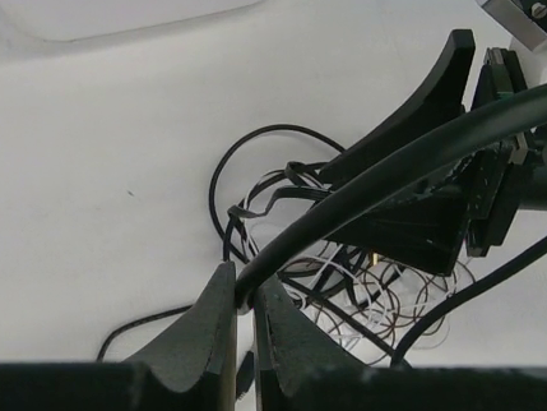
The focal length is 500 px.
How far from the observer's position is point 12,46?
502 mm

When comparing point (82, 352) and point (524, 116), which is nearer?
point (524, 116)

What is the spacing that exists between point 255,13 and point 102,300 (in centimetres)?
33.3

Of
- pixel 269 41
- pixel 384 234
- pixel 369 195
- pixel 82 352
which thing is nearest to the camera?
pixel 369 195

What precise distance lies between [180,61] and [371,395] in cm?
51.7

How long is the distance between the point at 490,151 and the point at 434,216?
5.6 cm

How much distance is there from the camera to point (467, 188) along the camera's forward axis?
24.8 cm

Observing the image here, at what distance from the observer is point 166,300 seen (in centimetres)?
45.1

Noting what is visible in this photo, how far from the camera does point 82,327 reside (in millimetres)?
438

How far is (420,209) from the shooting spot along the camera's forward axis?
0.270 m

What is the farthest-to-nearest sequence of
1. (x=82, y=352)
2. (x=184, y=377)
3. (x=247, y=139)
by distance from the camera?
(x=247, y=139)
(x=82, y=352)
(x=184, y=377)

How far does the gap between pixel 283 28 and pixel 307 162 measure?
152 mm

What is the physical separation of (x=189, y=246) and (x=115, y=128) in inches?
5.53

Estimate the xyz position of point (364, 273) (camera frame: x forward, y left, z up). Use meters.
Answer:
(0.469, -0.084, -0.064)

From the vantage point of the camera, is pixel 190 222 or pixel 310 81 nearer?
pixel 190 222

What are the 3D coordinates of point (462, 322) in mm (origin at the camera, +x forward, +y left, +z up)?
(471, -176, -109)

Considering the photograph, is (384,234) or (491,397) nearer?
(491,397)

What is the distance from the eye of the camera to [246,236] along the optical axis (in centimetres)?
47.1

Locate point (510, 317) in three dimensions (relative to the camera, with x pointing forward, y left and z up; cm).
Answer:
(47.6, -22.3, -10.5)

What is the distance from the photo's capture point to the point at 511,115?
0.280ft

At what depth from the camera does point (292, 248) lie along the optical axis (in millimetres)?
107

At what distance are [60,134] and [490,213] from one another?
0.397 metres

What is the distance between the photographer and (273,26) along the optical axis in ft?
1.751
